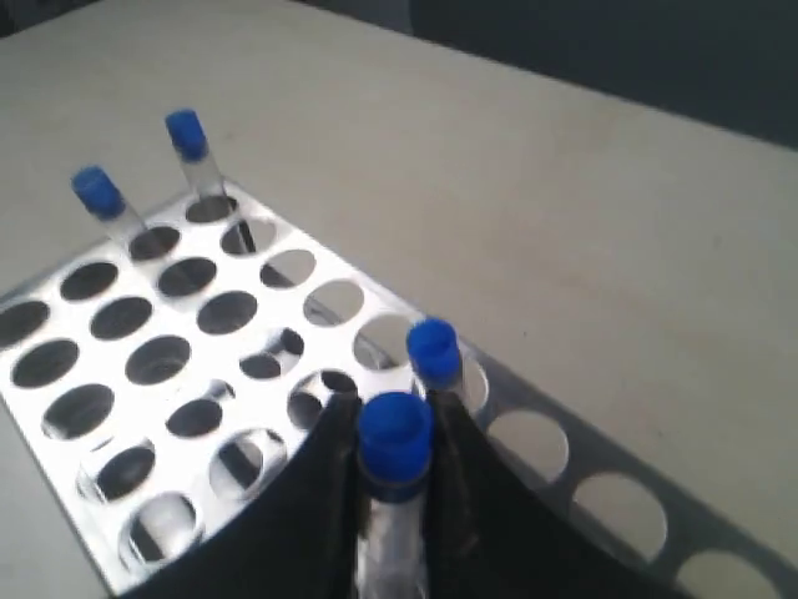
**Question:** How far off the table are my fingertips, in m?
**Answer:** 0.125

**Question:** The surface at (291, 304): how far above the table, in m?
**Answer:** 0.084

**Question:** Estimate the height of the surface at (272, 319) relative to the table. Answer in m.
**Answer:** 0.084

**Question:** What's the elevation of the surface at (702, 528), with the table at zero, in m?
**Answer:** 0.085

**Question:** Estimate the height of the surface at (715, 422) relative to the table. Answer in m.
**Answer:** 0.000

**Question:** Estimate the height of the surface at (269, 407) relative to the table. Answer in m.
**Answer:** 0.083

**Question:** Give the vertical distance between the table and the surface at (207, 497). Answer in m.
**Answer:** 0.083

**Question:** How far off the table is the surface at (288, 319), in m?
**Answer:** 0.084

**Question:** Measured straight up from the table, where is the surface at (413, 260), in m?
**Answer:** 0.000

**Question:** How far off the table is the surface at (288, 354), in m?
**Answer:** 0.080

